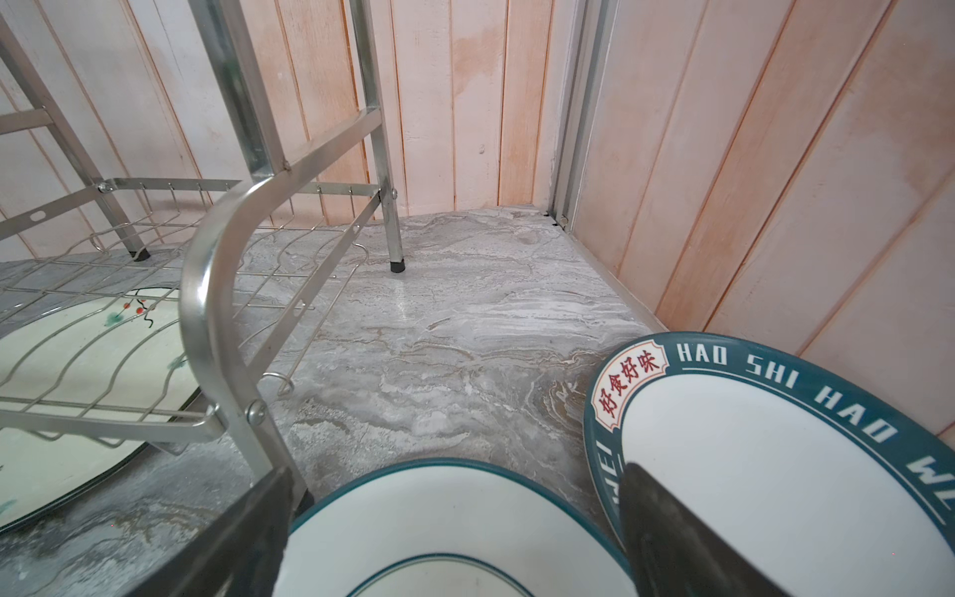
The white plate at (x=57, y=465) lies to the gripper's left.
In the photo, the lettered plate at (x=813, y=477) is found to the right of the gripper.
The forward offset of the white plate at (x=57, y=465) from the gripper's fingertips along the tool axis is 8 centimetres.
To be level with the lettered plate at (x=813, y=477), the gripper must still advance 6 centimetres.
